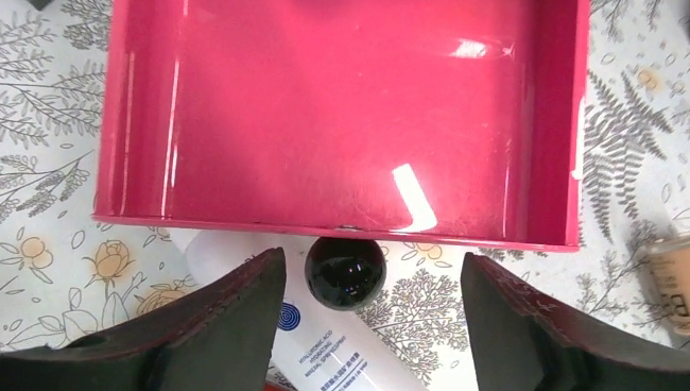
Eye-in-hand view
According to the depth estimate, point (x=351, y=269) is 162 millimetres from the camera.
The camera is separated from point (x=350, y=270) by 163 millimetres.
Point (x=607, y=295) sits 253 millimetres from the camera.
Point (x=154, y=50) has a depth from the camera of 180 millimetres.
